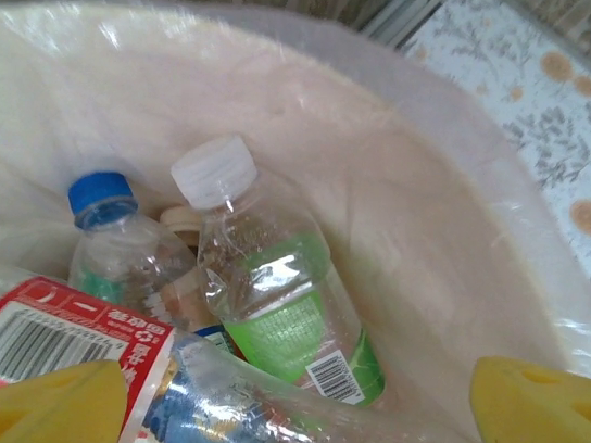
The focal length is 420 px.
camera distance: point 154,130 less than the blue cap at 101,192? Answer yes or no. Yes.
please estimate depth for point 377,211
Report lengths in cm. Around 16.3 cm.
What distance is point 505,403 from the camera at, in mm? Around 81 mm.
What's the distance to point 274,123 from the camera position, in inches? Around 6.0 in.
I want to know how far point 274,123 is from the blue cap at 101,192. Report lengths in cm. Around 10.4 cm.
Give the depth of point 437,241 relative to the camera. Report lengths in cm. Around 14.3 cm.
